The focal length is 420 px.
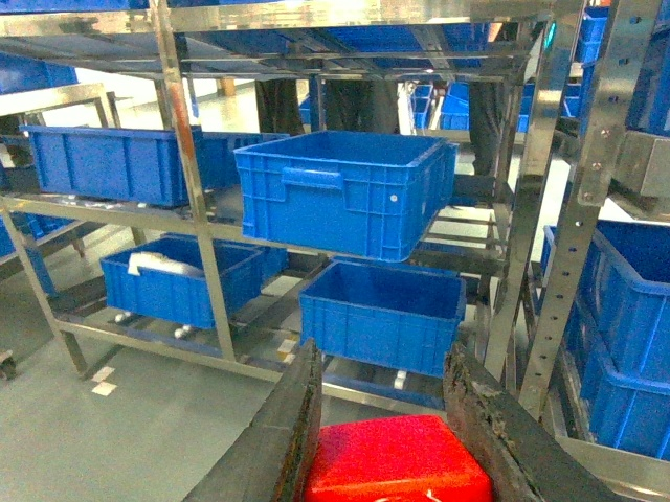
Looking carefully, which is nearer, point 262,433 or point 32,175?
point 262,433

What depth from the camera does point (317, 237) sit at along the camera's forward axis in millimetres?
746

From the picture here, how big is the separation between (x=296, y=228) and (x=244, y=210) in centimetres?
11.3

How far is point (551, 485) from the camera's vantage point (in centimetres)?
6.1

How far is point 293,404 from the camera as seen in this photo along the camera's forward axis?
7.4 centimetres

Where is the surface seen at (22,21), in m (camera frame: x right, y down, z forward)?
(-0.653, -0.494, 0.856)

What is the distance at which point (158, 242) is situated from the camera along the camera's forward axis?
159.0cm

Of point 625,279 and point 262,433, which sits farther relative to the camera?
point 625,279

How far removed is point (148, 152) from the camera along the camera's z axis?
0.999m

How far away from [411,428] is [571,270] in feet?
2.609

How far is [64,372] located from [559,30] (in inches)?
69.19

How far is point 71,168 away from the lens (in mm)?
1095

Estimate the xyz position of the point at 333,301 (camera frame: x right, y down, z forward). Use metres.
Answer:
(-0.024, 0.104, 1.104)

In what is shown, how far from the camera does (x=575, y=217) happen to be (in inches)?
28.47

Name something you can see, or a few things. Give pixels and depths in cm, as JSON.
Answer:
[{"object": "shelf", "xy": [200, 220], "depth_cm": 94.2}, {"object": "red block", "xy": [398, 460], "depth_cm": 7.6}]

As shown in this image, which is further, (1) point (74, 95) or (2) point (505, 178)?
(1) point (74, 95)

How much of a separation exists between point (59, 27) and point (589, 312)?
1.268m

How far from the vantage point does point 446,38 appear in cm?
89.7
